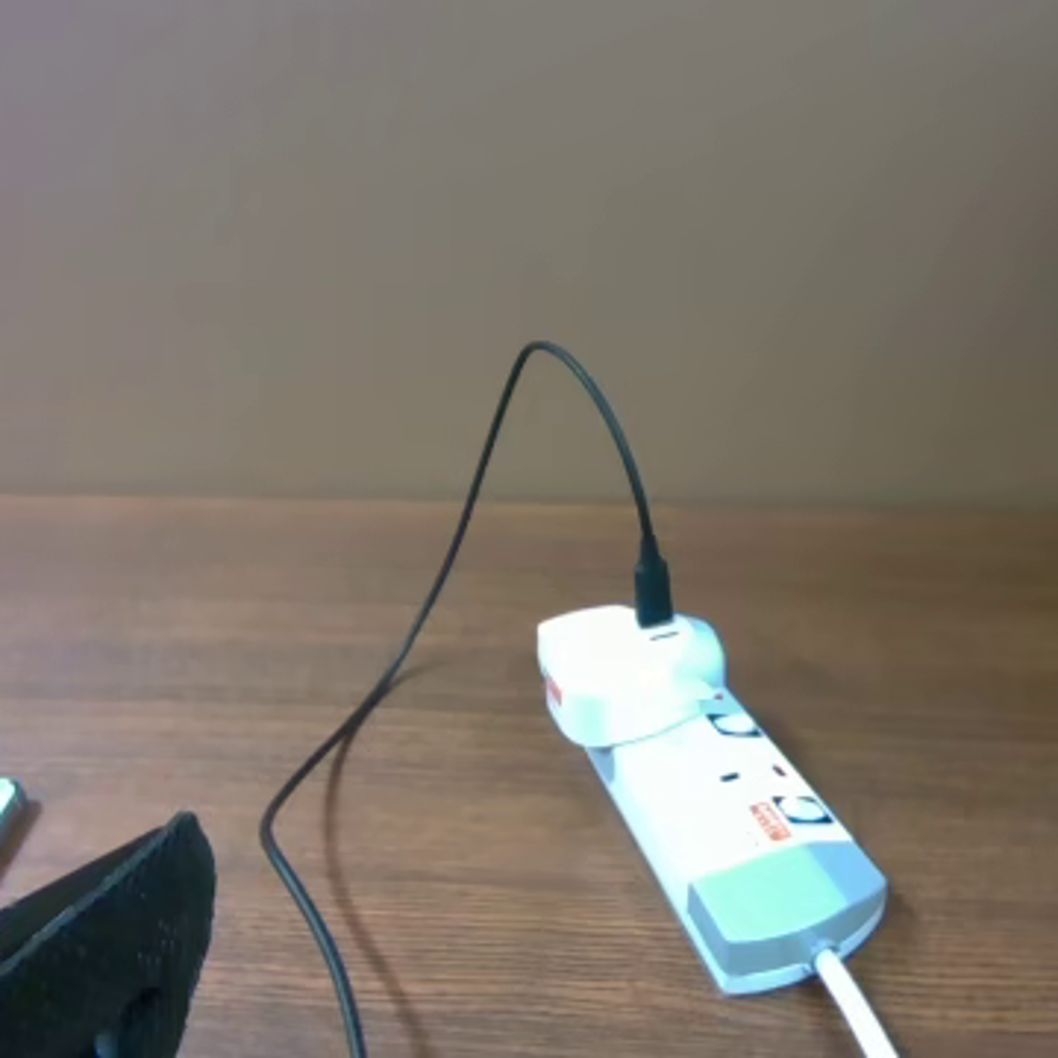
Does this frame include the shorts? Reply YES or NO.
NO
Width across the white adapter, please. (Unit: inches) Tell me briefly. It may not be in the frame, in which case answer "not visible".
roughly 2.5 inches
